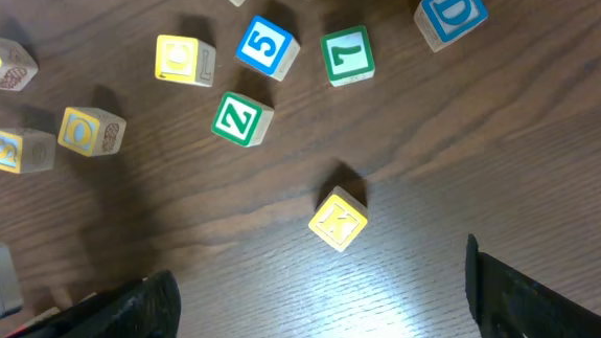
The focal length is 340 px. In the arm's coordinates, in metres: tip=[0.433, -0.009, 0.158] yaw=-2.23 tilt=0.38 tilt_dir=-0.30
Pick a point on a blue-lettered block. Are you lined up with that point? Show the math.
Blue-lettered block: at (269, 48)
Spot straight below the gripper: (342, 204)
Error right in the picture ~ -0.050 m
Error up in the picture ~ 0.103 m
Picture right, in the arm's axes = (cos(yaw), sin(yaw)) = (cos(-2.23), sin(-2.23)) = (-0.612, -0.790)
Picture up, in the arm's axes = (-sin(yaw), cos(yaw)) = (0.790, -0.612)
Move = error right * picture right + error up * picture up = -0.050 * (-0.612, -0.790) + 0.103 * (0.790, -0.612) = (0.112, -0.024) m
Goal = tip + move = (0.433, -0.009) + (0.112, -0.024) = (0.545, -0.033) m
Length of the move = sqrt(0.112**2 + (-0.024)**2) = 0.115 m
Lined up (within 0.02 m)? 0.115 >= 0.02, so no
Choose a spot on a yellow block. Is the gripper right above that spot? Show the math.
Yellow block: at (176, 65)
Spot straight below the gripper: (342, 204)
Error right in the picture ~ -0.116 m
Error up in the picture ~ 0.094 m
Picture right, in the arm's axes = (cos(yaw), sin(yaw)) = (cos(-2.23), sin(-2.23)) = (-0.612, -0.790)
Picture up, in the arm's axes = (-sin(yaw), cos(yaw)) = (0.790, -0.612)
Move = error right * picture right + error up * picture up = -0.116 * (-0.612, -0.790) + 0.094 * (0.790, -0.612) = (0.145, 0.034) m
Goal = tip + move = (0.433, -0.009) + (0.145, 0.034) = (0.578, 0.025) m
Length of the move = sqrt(0.145**2 + 0.034**2) = 0.149 m
Lined up (within 0.02 m)? 0.149 >= 0.02, so no
